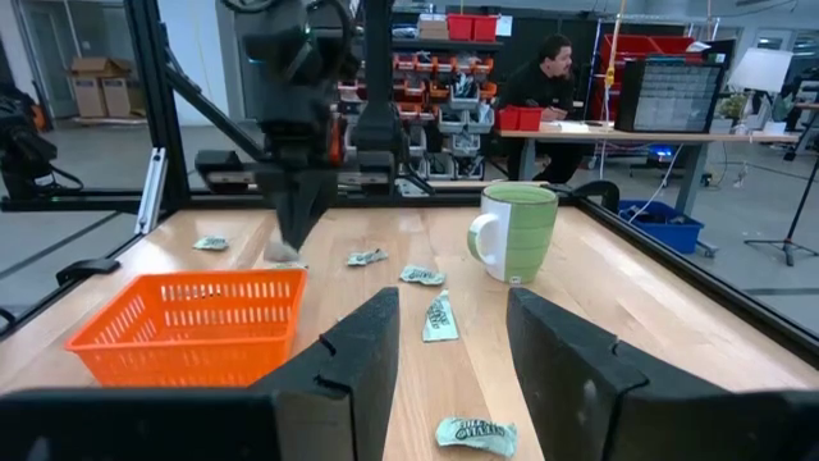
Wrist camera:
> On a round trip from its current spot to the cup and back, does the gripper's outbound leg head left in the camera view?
no
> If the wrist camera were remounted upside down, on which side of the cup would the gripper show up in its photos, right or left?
right
